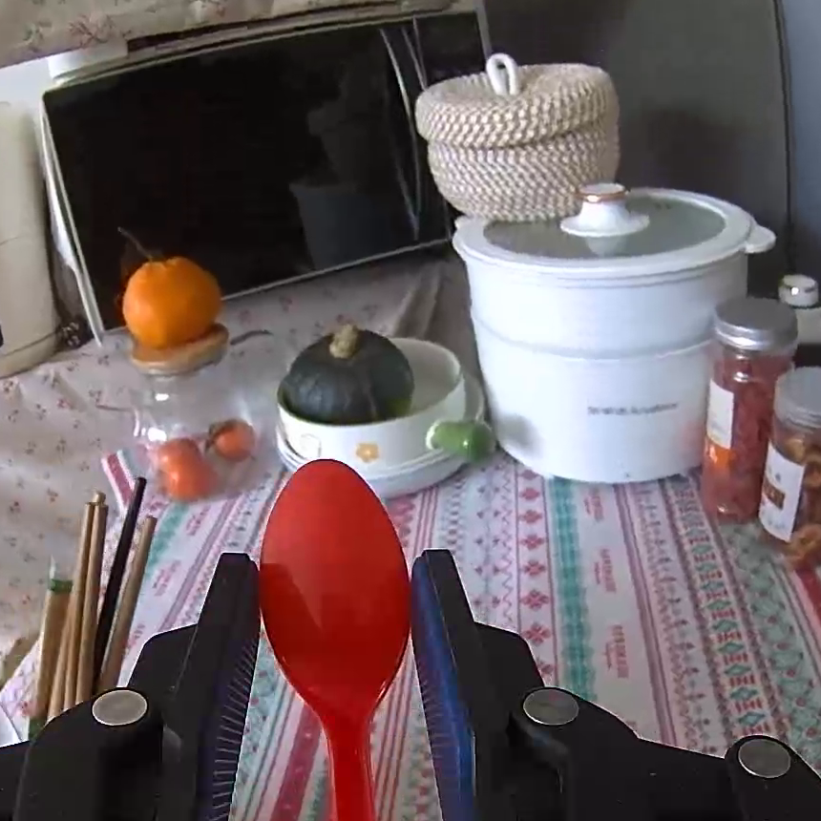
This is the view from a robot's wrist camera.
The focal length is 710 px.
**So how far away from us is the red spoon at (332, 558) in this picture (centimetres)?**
about 11.8 cm

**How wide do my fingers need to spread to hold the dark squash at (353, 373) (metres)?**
about 0.100 m

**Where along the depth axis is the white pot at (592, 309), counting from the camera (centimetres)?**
about 43.8 cm

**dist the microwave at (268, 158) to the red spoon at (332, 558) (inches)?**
about 23.9 in

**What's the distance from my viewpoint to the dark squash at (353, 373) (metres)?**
about 0.543 m

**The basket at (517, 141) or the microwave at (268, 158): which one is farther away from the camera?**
the microwave

